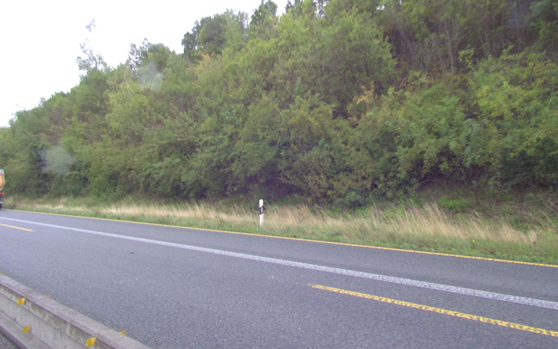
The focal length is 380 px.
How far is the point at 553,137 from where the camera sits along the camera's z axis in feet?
33.0

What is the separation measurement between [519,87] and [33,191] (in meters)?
39.4

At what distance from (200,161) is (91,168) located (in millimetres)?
13897

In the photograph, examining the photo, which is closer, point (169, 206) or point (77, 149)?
point (169, 206)

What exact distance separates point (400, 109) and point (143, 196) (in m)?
16.2

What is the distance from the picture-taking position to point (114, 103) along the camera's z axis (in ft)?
104

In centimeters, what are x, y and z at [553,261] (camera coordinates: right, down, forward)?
(512, 158, 706)

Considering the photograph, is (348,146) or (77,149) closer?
(348,146)

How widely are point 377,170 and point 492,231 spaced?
15.4ft

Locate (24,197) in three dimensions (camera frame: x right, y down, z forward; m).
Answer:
(-25.87, 2.24, 38.57)

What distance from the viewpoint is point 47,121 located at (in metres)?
52.4

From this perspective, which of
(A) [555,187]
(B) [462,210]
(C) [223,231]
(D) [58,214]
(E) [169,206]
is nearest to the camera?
(A) [555,187]

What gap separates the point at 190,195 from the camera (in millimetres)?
20196

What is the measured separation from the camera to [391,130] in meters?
12.8

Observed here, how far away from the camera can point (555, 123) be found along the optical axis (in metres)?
9.30

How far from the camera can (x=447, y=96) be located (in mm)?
14005

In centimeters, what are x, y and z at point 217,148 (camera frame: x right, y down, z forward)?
(-290, -118, 1792)

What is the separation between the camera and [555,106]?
33.8 ft

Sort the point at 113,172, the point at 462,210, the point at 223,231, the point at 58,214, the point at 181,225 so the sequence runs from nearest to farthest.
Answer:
the point at 462,210
the point at 223,231
the point at 181,225
the point at 58,214
the point at 113,172

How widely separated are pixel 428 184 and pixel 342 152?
332 centimetres

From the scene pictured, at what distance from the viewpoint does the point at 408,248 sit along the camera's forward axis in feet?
29.1

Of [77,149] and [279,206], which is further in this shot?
[77,149]

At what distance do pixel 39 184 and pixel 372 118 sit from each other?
109 ft
